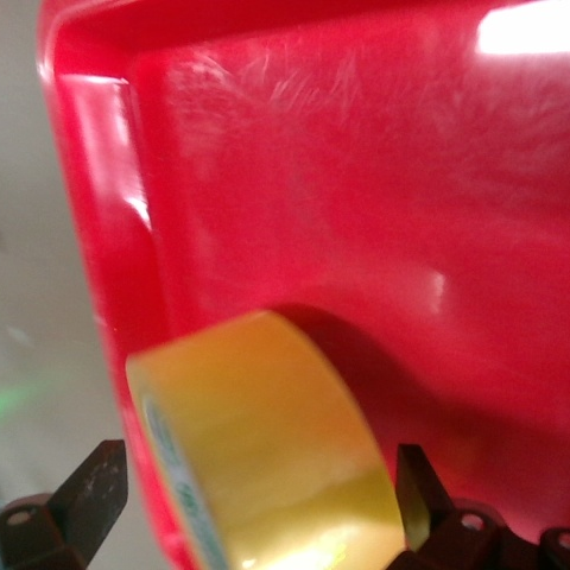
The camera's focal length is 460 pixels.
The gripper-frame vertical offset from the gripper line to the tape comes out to 2.1 cm up.
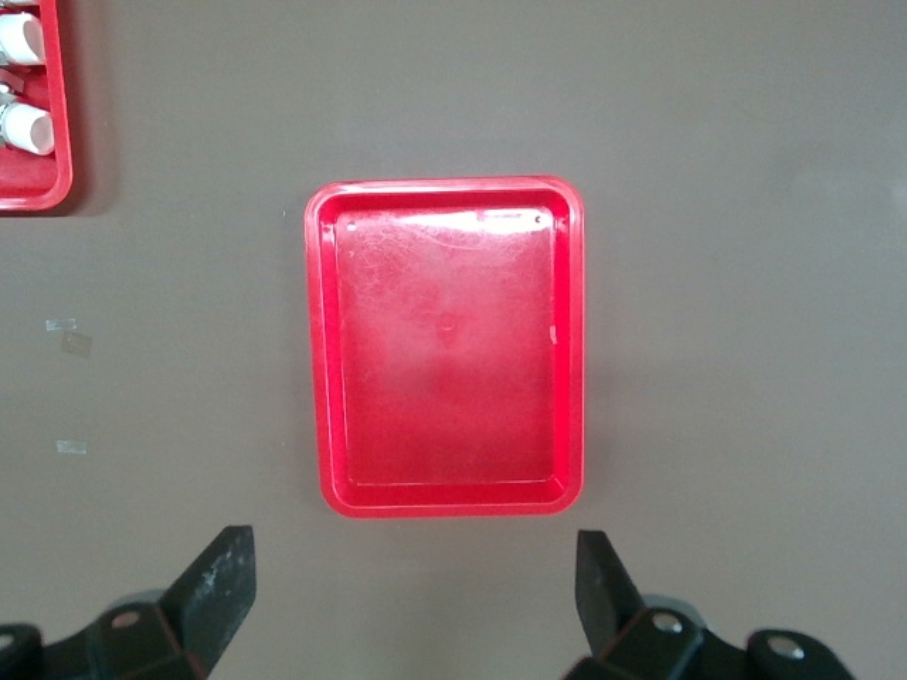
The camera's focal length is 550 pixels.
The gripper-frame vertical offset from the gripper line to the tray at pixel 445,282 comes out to 7.4 cm up.
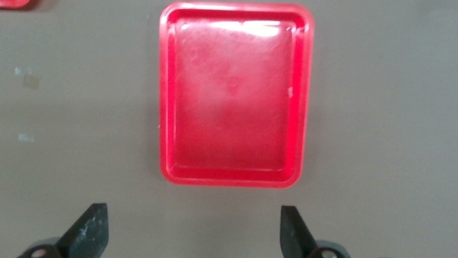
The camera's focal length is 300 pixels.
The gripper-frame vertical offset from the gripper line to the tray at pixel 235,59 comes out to 9.8 cm up.
